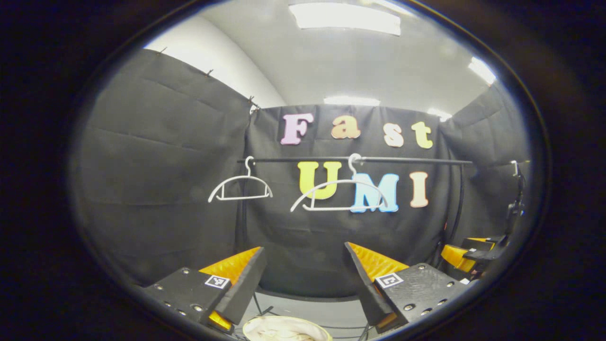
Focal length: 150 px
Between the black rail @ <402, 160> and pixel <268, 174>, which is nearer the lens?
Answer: The black rail @ <402, 160>.
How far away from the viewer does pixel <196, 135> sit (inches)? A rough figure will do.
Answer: 34 in.
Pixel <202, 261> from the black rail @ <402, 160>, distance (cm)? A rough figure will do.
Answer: 140 cm.
